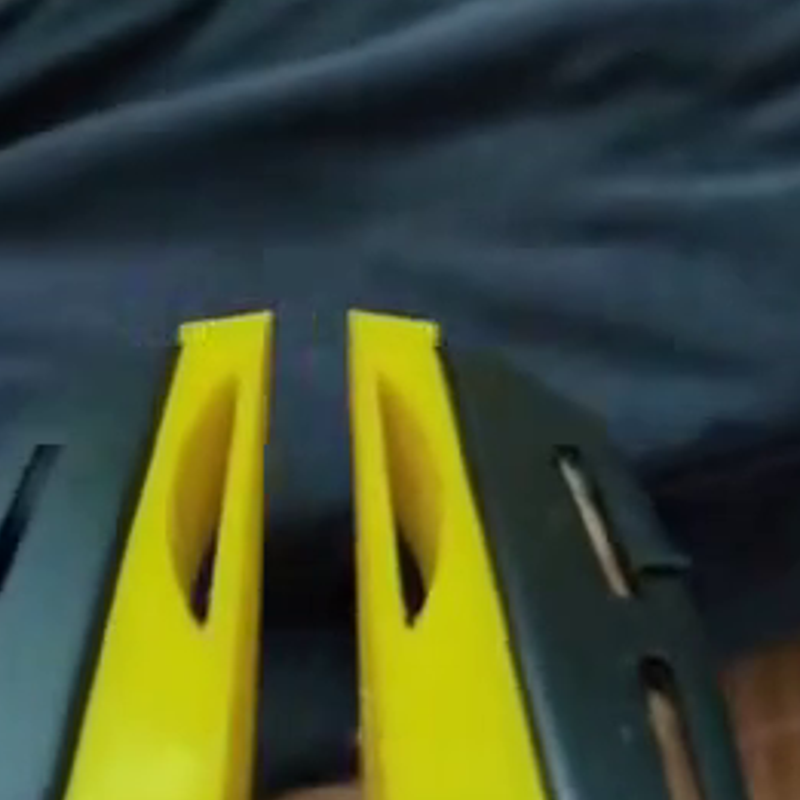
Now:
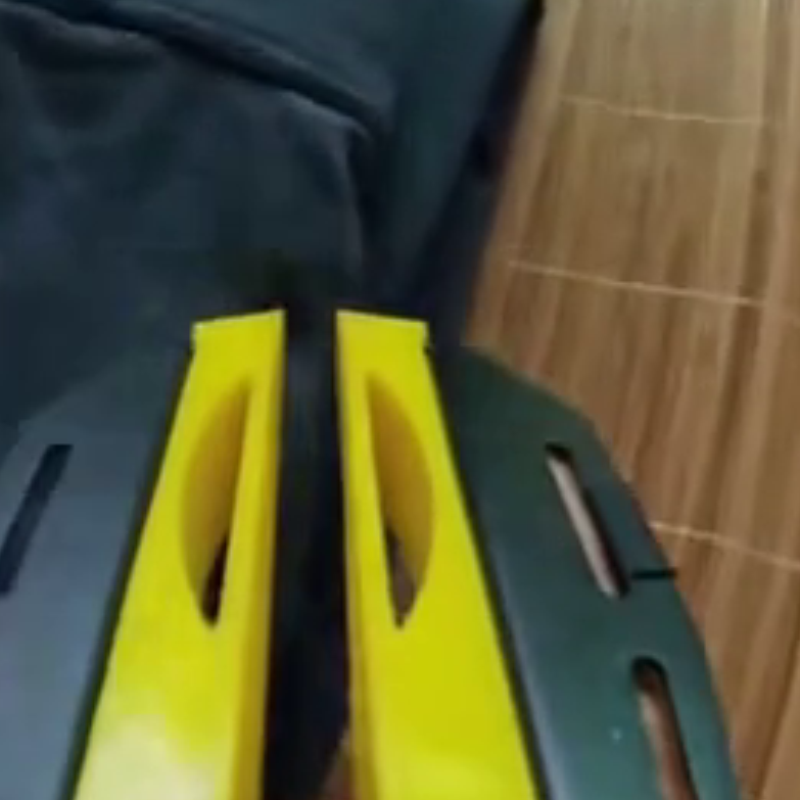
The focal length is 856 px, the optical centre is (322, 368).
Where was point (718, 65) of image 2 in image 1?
out of view
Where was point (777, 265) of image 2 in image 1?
out of view
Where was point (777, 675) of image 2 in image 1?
hidden
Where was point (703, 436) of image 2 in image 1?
hidden
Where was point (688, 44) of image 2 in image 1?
out of view
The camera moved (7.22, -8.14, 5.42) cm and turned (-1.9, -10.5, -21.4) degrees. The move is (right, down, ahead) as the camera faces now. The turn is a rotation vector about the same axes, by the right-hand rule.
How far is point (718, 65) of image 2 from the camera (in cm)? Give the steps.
Same point in image 1: out of view, so can't triangulate
Depth ≈ 27.4 cm
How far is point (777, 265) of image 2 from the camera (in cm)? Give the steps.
Same point in image 1: out of view, so can't triangulate
Depth ≈ 24.5 cm
